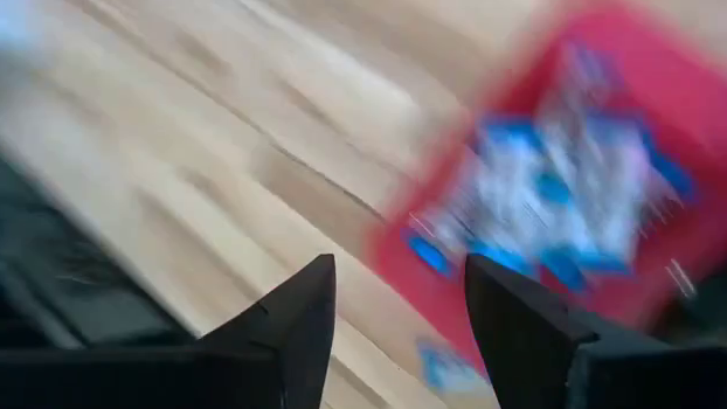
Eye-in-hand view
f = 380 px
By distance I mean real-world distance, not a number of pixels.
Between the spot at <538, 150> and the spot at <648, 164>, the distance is 2.4 inches.
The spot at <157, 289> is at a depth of 16.1 inches.
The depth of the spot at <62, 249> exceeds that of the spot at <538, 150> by 7.4 inches.
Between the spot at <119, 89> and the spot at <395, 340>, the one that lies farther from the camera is the spot at <119, 89>.
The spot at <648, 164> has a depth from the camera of 8.5 inches.
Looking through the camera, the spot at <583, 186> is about 9.1 inches away.
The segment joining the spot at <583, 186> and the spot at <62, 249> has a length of 20.4 inches.
